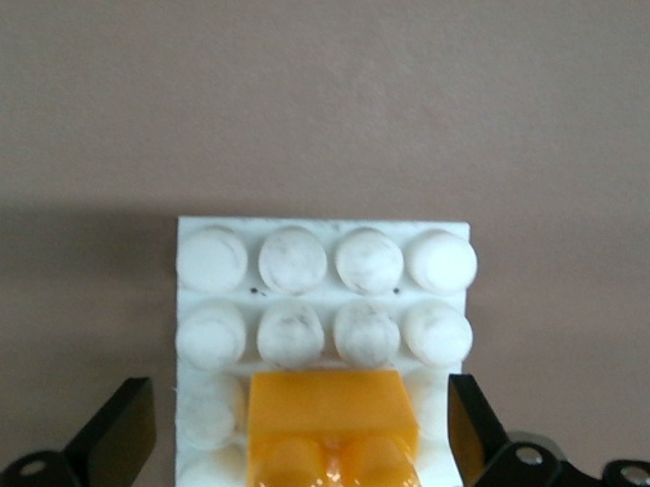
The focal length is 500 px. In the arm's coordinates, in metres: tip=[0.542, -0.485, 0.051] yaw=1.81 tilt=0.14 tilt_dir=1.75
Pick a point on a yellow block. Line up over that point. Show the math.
Yellow block: pixel (335, 438)
Spot straight below the gripper: (296, 342)
Offset right in the picture ≈ 0.010 m
Offset up in the picture ≈ -0.022 m
Picture right, in the arm's axes = (cos(yaw), sin(yaw)) = (cos(1.81), sin(1.81)) = (-0.237, 0.972)
Picture up, in the arm's axes = (-sin(yaw), cos(yaw)) = (-0.972, -0.237)
Move = offset right × picture right + offset up × picture up = 0.010 × (-0.237, 0.972) + (-0.022) × (-0.972, -0.237) = (0.019, 0.015) m
New position = tip + move = (0.542, -0.485) + (0.019, 0.015) = (0.561, -0.470) m
Length of the move = √(0.019² + 0.015²) = 0.024 m
Already lined up (within 0.02 m)? 0.024 ≥ 0.02, so no
